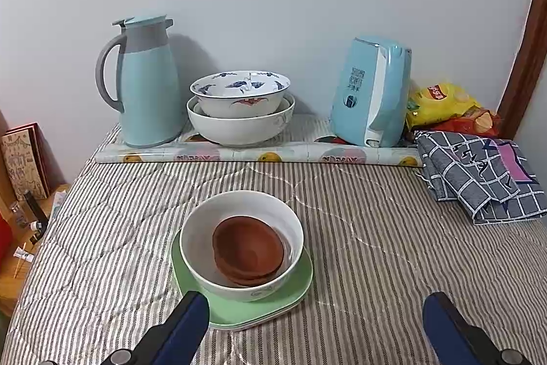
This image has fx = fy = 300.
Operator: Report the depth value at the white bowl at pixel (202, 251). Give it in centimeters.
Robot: 28.7
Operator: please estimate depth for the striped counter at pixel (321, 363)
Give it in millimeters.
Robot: 276
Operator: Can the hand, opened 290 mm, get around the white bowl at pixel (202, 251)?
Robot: Yes.
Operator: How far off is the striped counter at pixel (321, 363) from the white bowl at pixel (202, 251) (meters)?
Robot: 0.166
